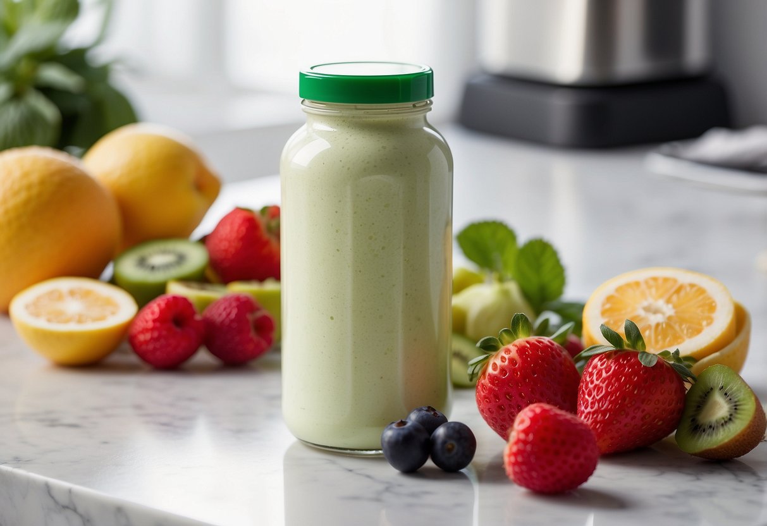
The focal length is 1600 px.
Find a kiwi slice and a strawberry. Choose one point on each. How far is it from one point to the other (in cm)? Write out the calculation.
Kiwi slice: at (159, 266), depth ≈ 75.2 cm
Strawberry: at (631, 392), depth ≈ 56.8 cm
Difference across the image ≈ 19.9 cm
Depth difference = 75.2 − 56.8 = 18.4 cm
Total distance = √(difference across the image² + depth difference²) = √(19.9² + 18.4²) = 27.1 cm
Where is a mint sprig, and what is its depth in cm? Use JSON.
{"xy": [521, 267], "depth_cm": 71.0}
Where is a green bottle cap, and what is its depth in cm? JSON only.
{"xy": [367, 82], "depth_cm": 56.9}
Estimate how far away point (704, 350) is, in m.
0.622
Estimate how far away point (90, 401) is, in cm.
65.6
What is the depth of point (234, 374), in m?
0.693
